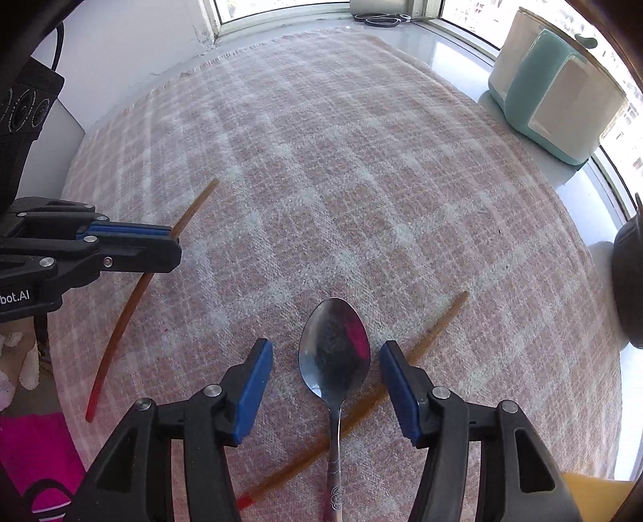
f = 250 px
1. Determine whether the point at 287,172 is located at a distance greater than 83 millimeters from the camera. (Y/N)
Y
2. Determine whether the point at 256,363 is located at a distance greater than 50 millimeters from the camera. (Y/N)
Y
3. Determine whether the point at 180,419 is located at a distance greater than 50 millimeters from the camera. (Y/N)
Y
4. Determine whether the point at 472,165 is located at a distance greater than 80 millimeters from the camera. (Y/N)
Y
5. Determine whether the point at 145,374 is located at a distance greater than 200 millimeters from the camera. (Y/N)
N
